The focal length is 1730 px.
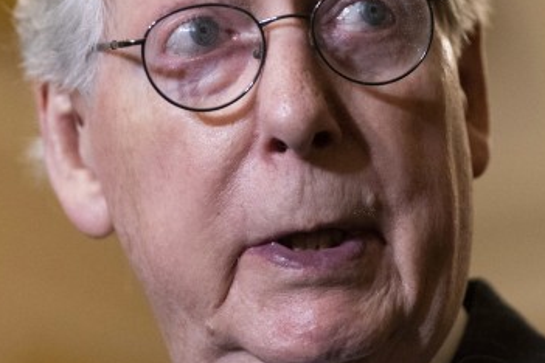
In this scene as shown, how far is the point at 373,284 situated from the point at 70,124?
60 cm

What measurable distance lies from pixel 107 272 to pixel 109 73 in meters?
6.09

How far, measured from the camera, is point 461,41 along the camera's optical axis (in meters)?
2.34

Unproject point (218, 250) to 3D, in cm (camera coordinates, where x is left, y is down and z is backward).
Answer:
(7, 8, -211)

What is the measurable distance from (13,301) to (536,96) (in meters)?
2.62

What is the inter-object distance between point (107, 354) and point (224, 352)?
6.24 meters

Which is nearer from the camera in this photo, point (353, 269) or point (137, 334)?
point (353, 269)

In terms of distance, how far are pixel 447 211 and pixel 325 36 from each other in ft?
0.88

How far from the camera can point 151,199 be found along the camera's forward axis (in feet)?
7.18

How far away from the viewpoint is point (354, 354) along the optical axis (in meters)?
2.07

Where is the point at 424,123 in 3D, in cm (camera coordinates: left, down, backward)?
(-19, -7, -214)

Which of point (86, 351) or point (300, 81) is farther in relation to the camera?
point (86, 351)

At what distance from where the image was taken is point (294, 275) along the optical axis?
2062 mm

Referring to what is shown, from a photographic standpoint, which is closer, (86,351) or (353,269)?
(353,269)

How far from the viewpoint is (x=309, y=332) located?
2.05m

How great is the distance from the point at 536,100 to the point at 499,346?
6020 millimetres

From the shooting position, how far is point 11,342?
311 inches

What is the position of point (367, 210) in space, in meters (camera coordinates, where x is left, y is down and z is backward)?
(-0.11, 0.03, -2.08)

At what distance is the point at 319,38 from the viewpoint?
210cm

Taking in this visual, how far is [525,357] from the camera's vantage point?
89.8 inches

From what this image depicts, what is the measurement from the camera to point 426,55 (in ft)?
7.11
